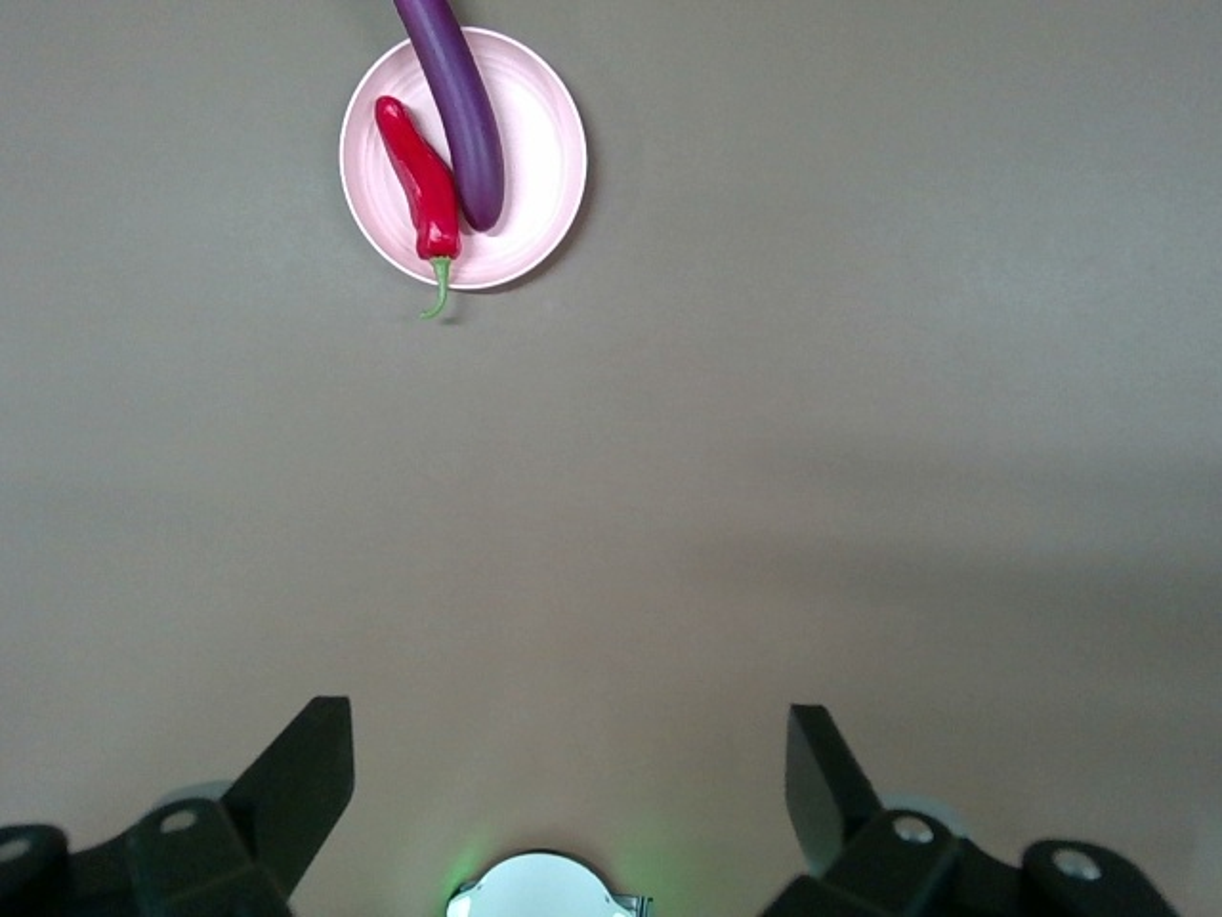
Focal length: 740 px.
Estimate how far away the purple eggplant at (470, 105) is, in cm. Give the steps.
Real size: about 3.7 cm
Edge pixels: (440, 115), (487, 100)
Apparent size = sqrt((487 - 440)^2 + (115 - 100)^2) = 49 px
Depth = focal length * real size / apparent size = 740 * 3.7 / 49 = 55.9 cm
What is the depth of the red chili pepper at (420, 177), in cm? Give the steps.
Real size: about 14.4 cm
Edge pixels: (403, 105), (448, 288)
Apparent size = sqrt((448 - 403)^2 + (288 - 105)^2) = 188 px
Depth = focal length * real size / apparent size = 740 * 14.4 / 188 = 56.7 cm
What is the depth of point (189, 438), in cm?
65.9
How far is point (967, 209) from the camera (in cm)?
60.0
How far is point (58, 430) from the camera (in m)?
0.66
